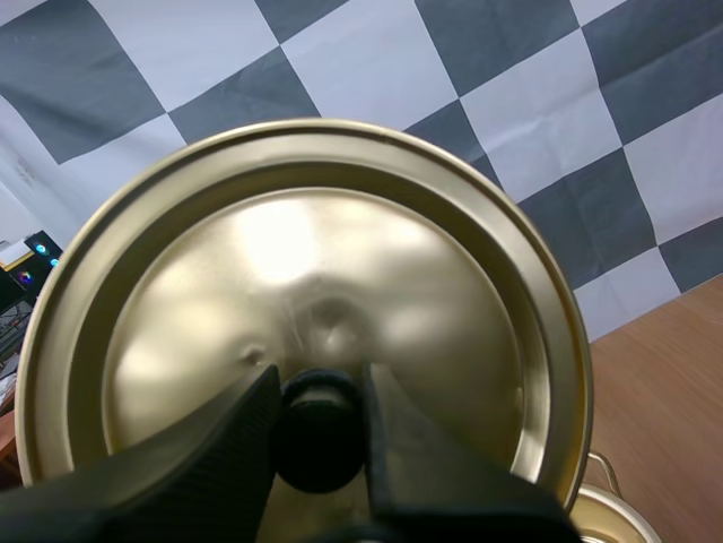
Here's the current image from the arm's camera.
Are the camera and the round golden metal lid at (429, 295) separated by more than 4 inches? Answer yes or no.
Yes
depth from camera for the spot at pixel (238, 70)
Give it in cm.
~51.3 centimeters
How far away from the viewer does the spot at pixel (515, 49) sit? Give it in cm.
~51.5 centimeters
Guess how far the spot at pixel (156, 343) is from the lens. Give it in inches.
~5.7 inches
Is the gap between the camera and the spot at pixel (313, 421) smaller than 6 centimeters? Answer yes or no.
No
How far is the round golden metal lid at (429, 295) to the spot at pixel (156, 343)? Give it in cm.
~9.3 centimeters
